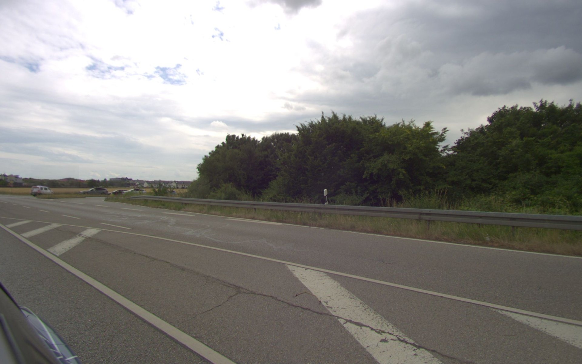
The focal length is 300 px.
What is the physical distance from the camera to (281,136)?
4228cm

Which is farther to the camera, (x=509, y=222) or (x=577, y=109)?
(x=577, y=109)

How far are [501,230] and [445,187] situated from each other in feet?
29.1

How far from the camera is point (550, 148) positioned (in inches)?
608

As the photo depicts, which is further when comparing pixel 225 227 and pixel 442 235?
pixel 225 227

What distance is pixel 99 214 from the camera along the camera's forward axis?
1712 cm

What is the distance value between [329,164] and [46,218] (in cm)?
1577

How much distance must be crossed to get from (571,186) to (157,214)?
1983 centimetres

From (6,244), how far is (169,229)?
4.20 m

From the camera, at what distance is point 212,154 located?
33300mm

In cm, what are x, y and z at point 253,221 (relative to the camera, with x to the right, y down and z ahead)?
(-140, 165, 1277)

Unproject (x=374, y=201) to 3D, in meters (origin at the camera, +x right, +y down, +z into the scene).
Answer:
(5.22, 1.17, 17.96)

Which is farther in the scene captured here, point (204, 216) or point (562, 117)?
point (562, 117)

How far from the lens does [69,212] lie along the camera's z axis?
19.1m

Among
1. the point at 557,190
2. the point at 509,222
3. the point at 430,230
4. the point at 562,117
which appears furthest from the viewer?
the point at 562,117

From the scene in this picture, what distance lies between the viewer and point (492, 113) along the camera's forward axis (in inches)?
784

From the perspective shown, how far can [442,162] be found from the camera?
17755mm

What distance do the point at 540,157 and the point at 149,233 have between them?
18154mm

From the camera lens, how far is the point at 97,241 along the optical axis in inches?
330

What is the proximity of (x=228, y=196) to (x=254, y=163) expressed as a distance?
1132 cm

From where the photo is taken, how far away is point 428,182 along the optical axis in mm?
17869

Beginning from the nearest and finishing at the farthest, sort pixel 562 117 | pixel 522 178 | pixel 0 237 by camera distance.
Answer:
pixel 0 237, pixel 522 178, pixel 562 117

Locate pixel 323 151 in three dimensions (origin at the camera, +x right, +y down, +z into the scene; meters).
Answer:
(2.40, -1.85, 19.81)
